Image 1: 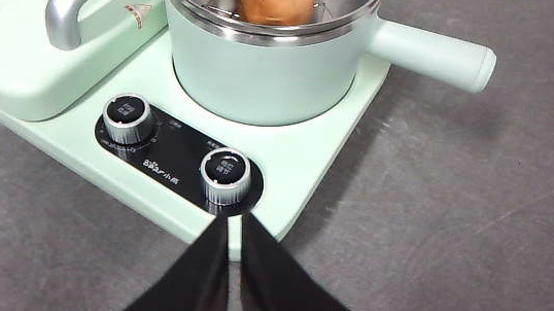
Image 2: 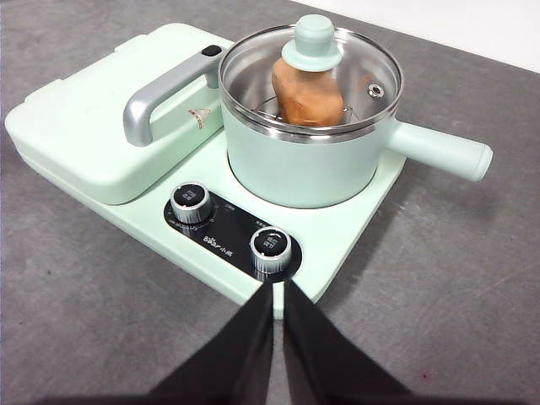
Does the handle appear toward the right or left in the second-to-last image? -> right
